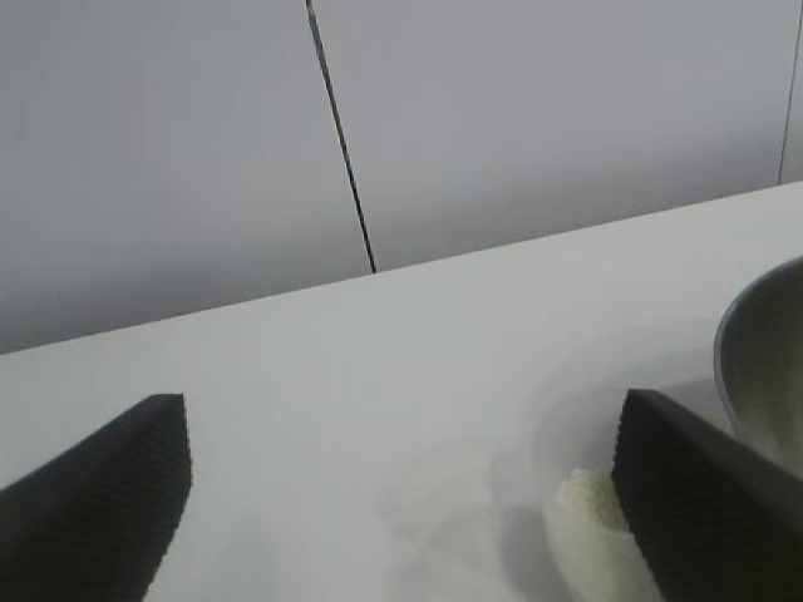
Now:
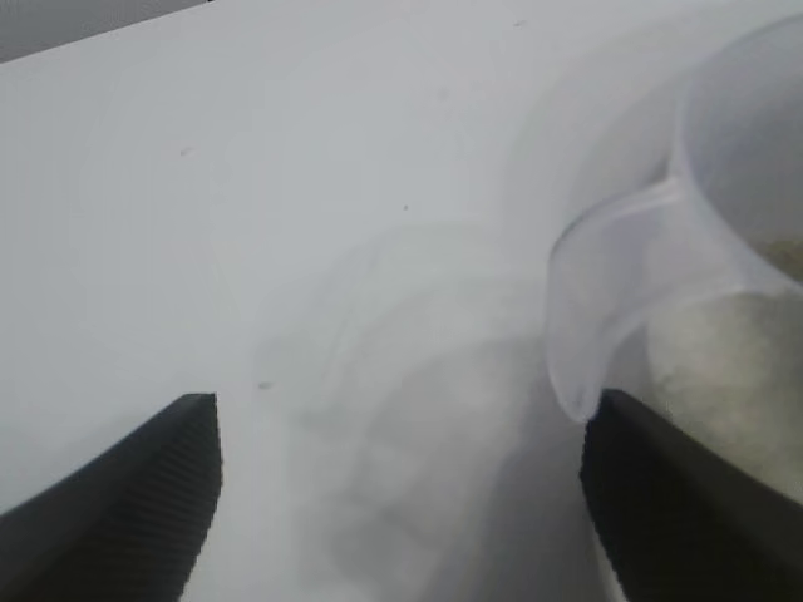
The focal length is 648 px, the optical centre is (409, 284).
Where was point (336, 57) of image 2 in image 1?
[444, 326]
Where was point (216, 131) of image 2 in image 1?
[370, 367]
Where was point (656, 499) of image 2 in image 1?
on the gripper
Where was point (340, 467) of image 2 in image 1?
[415, 562]
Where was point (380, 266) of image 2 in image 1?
[450, 460]
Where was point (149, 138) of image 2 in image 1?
[333, 367]
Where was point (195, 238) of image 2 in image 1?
[354, 432]
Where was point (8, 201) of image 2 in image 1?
[256, 397]
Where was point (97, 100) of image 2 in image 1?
[306, 340]
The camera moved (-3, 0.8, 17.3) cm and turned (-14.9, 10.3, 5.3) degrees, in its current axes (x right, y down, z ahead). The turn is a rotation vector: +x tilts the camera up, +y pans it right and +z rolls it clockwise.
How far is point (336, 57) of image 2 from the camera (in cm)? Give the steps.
Same point in image 1: (444, 326)
Lens distortion: small
With the camera's turn undone = (444, 326) rotated by (14.9, -10.3, -5.3) degrees = (322, 157)
Shift in y = 157 − 57 = 100 px
Pixels from centre = 157 − 284 = -127 px
Depth = (focal length × move down − pixels from centre × move ahead) ÷ shift = (648 × 0.8 − (-127) × 17.3) ÷ 100 = (518.4 − (-2197.1)) ÷ 100 = 2715.5 ÷ 100 = 27.2 cm
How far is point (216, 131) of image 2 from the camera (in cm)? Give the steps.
Same point in image 1: (370, 367)
Lens distortion: small
With the camera's turn undone = (370, 367) rotated by (14.9, -10.3, -5.3) degrees = (250, 206)
Shift in y = 206 − 131 = 75 px
Pixels from centre = 206 − 284 = -78 px
Depth = (focal length × move down − pixels from centre × move ahead) ÷ shift = (648 × 0.8 − (-78) × 17.3) ÷ 75 = (518.4 − (-1349.4)) ÷ 75 = 1867.8 ÷ 75 = 24.9 cm
